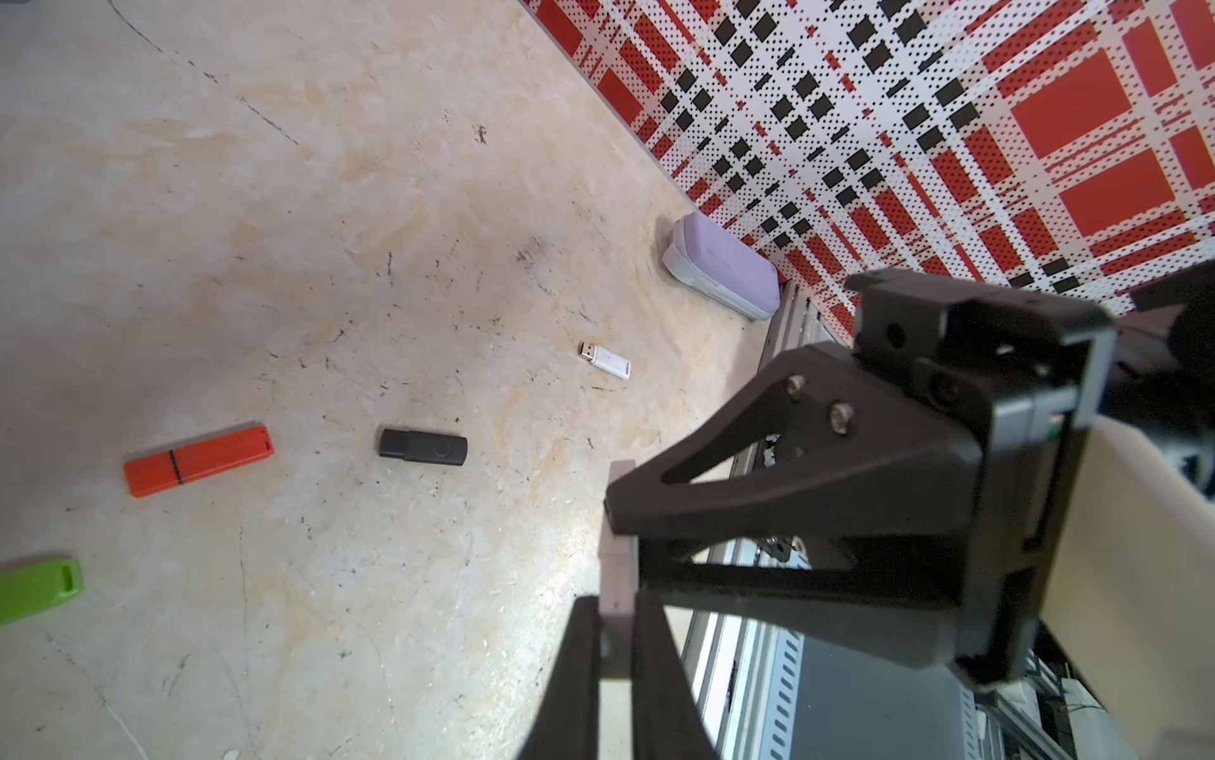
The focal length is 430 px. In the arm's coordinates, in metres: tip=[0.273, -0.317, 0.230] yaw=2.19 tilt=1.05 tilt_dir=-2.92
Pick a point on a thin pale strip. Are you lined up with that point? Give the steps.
Thin pale strip: pixel (618, 577)
Going straight down, the gripper lands at: (408, 605)
Gap right in the picture ≈ -0.001 m
Gap up in the picture ≈ 0.008 m
Picture right, in the arm's axes = (cos(yaw), sin(yaw)) = (cos(2.19), sin(2.19)) = (-0.580, 0.814)
Picture up, in the arm's axes = (-sin(yaw), cos(yaw)) = (-0.814, -0.580)
Move = gap right · picture right + gap up · picture up = -0.001 · (-0.580, 0.814) + 0.008 · (-0.814, -0.580) = (-0.006, -0.005) m
New position = tip + move = (0.273, -0.317) + (-0.006, -0.005) = (0.267, -0.322) m
Distance to move = √((-0.006)² + (-0.005)²) = 0.008 m
Lined up (within 0.02 m)? 0.008 < 0.02, so yes
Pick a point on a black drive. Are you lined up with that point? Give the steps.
Black drive: pixel (425, 448)
Going straight down, the gripper lands at: (408, 605)
Gap right in the picture ≈ -0.010 m (as if seen from straight overhead; perspective puts the point's pixel right of the landing spot)
Gap up in the picture ≈ 0.088 m
Picture right, in the arm's axes = (cos(yaw), sin(yaw)) = (cos(2.19), sin(2.19)) = (-0.580, 0.814)
Picture up, in the arm's axes = (-sin(yaw), cos(yaw)) = (-0.814, -0.580)
Move = gap right · picture right + gap up · picture up = -0.010 · (-0.580, 0.814) + 0.088 · (-0.814, -0.580) = (-0.066, -0.059) m
New position = tip + move = (0.273, -0.317) + (-0.066, -0.059) = (0.207, -0.376) m
Distance to move = √((-0.066)² + (-0.059)²) = 0.089 m
Lined up (within 0.02 m)? 0.089 ≥ 0.02, so no
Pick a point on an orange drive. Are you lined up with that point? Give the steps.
Orange drive: pixel (197, 460)
Going straight down, the gripper lands at: (408, 605)
Gap right in the picture ≈ -0.117 m
Gap up in the picture ≈ 0.064 m
Picture right, in the arm's axes = (cos(yaw), sin(yaw)) = (cos(2.19), sin(2.19)) = (-0.580, 0.814)
Picture up, in the arm's axes = (-sin(yaw), cos(yaw)) = (-0.814, -0.580)
Move = gap right · picture right + gap up · picture up = -0.117 · (-0.580, 0.814) + 0.064 · (-0.814, -0.580) = (0.016, -0.132) m
New position = tip + move = (0.273, -0.317) + (0.016, -0.132) = (0.289, -0.449) m
Distance to move = √(0.016² + (-0.132)²) = 0.133 m
Lined up (within 0.02 m)? 0.133 ≥ 0.02, so no
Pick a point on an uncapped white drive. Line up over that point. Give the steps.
Uncapped white drive: pixel (605, 359)
Going straight down, the gripper lands at: (408, 605)
Gap right in the picture ≈ 0.133 m
Gap up in the picture ≈ 0.194 m
Picture right, in the arm's axes = (cos(yaw), sin(yaw)) = (cos(2.19), sin(2.19)) = (-0.580, 0.814)
Picture up, in the arm's axes = (-sin(yaw), cos(yaw)) = (-0.814, -0.580)
Move = gap right · picture right + gap up · picture up = 0.133 · (-0.580, 0.814) + 0.194 · (-0.814, -0.580) = (-0.235, -0.004) m
New position = tip + move = (0.273, -0.317) + (-0.235, -0.004) = (0.038, -0.321) m
Distance to move = √((-0.235)² + (-0.004)²) = 0.235 m
Lined up before moving (within 0.02 m)? 0.235 ≥ 0.02, so no
